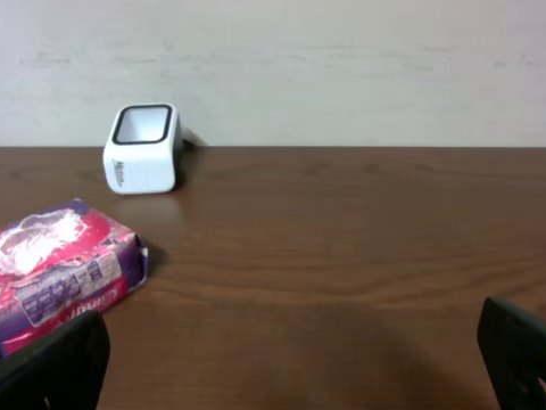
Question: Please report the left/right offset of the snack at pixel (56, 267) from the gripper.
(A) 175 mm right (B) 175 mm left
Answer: B

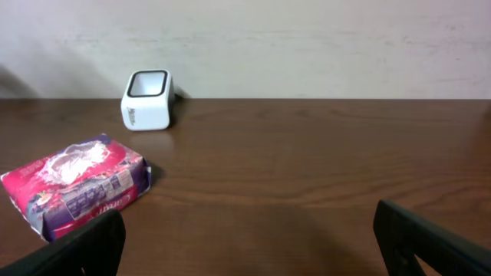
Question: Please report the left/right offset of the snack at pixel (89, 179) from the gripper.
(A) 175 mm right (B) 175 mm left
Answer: B

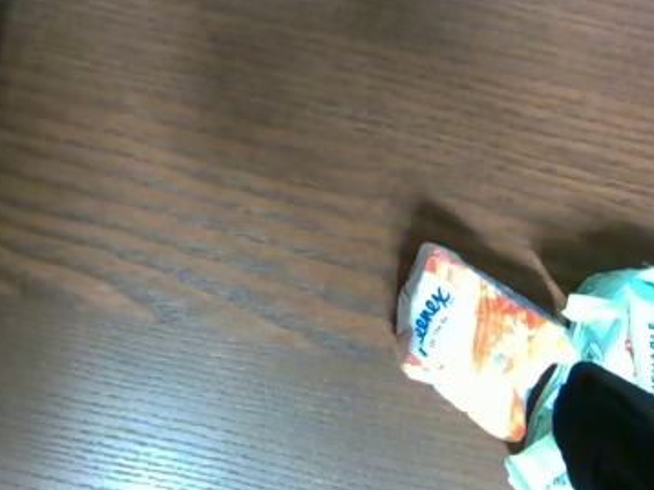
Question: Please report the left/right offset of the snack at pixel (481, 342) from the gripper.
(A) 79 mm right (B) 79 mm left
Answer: A

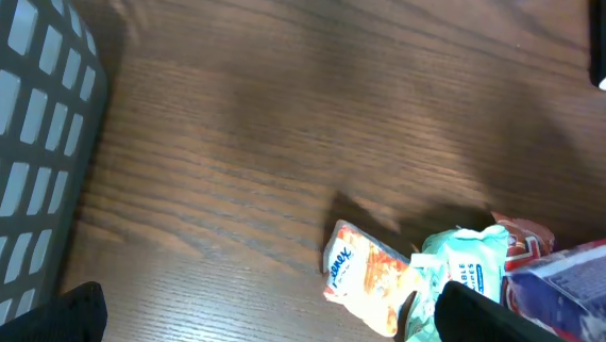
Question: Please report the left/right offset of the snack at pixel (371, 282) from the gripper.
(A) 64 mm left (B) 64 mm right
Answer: B

